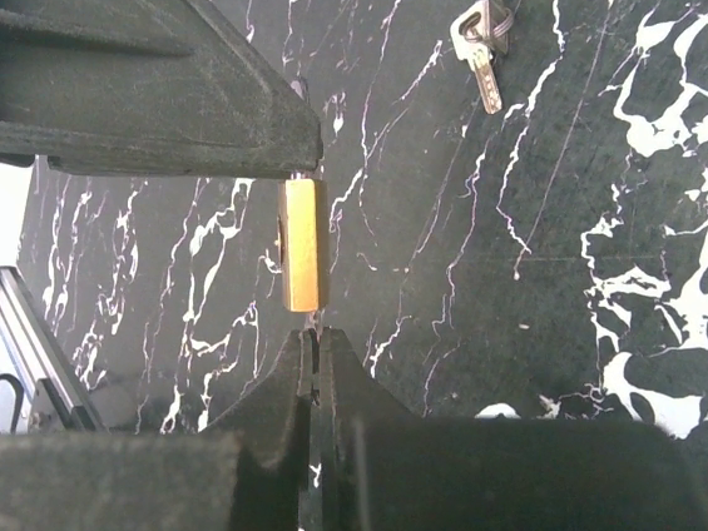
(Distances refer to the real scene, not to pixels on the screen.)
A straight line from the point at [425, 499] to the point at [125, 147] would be 101 mm long.
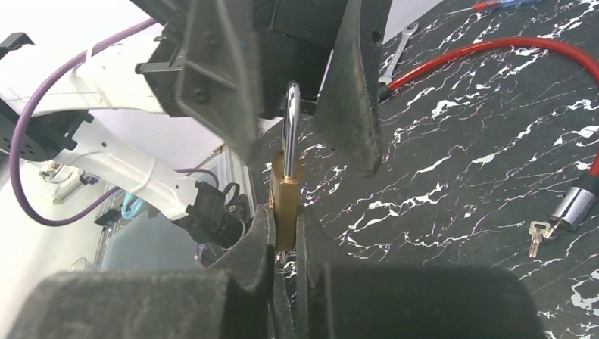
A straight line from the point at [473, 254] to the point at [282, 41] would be 341 mm long.
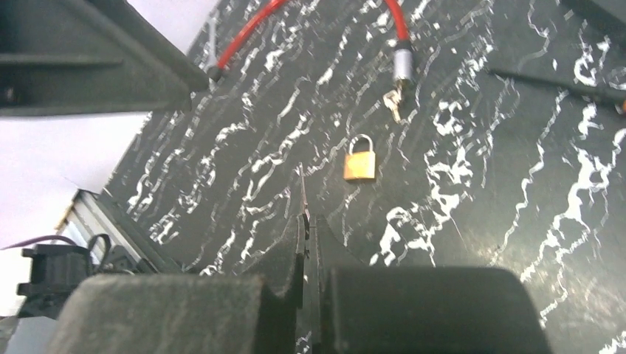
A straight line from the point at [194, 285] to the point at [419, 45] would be 434 mm long.
